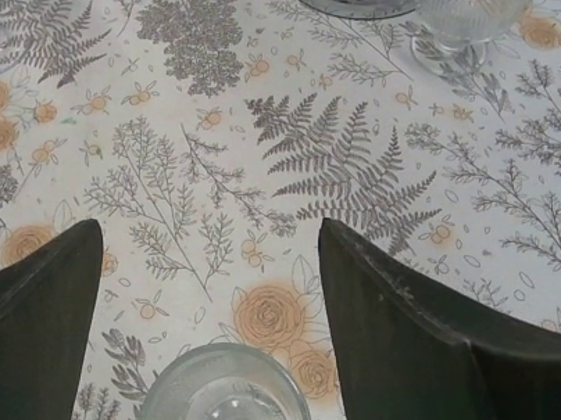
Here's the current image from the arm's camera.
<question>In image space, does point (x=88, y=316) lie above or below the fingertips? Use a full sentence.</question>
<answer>Point (x=88, y=316) appears below the fingertips in the image.</answer>
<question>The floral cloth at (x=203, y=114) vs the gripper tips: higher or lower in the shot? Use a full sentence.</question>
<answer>In the shot, the floral cloth at (x=203, y=114) appears higher than the gripper tips.</answer>
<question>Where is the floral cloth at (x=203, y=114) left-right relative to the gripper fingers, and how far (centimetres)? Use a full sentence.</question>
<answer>Centering the tool tip on the floral cloth calls for a sideways translation of 0.8 centimetres left.</answer>
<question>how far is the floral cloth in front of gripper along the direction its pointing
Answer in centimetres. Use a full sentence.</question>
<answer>Measured along the approach axis, the fingertips are short of the floral cloth by 21.4 centimetres.</answer>
